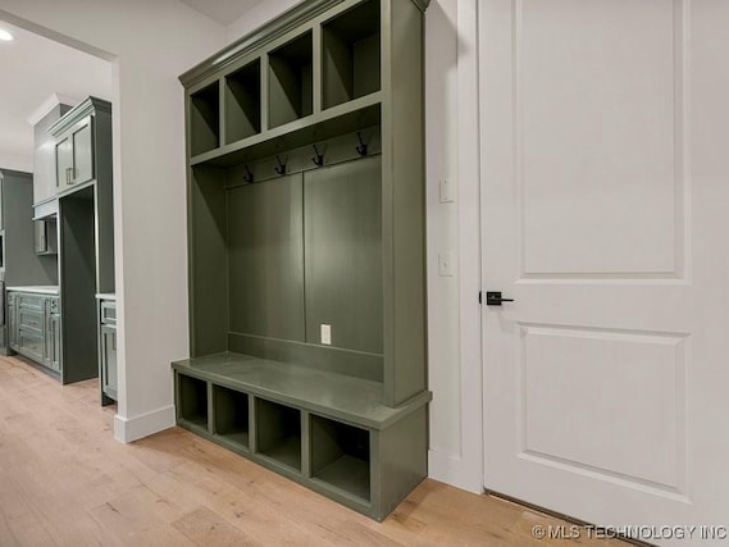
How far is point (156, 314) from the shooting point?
264 centimetres

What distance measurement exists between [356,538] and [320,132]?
1.96 m

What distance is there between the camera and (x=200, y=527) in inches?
64.6

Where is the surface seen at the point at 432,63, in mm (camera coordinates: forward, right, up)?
(1974, 335, 1042)

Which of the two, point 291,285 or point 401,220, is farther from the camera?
point 291,285

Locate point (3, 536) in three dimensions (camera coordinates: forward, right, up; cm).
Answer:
(158, -147, -107)

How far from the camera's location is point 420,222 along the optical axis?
6.54 ft

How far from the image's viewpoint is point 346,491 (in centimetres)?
182

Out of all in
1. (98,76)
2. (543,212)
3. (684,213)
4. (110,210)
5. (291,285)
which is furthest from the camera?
(98,76)

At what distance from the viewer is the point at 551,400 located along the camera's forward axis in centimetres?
172

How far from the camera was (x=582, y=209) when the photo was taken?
1631mm

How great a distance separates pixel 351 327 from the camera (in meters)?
2.28

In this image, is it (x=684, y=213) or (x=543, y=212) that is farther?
(x=543, y=212)

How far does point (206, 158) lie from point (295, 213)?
73cm

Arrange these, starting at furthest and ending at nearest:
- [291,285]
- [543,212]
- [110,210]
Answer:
[110,210] > [291,285] > [543,212]

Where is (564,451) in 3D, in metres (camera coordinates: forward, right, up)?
(1.69, 0.84, -0.75)

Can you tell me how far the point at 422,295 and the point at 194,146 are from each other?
1.95m

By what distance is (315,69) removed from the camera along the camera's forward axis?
202 cm

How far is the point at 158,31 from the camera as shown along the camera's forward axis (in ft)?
8.63

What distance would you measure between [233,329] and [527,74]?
244 cm

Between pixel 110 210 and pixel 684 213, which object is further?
pixel 110 210

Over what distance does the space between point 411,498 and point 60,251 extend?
379 cm

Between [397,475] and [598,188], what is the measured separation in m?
1.48
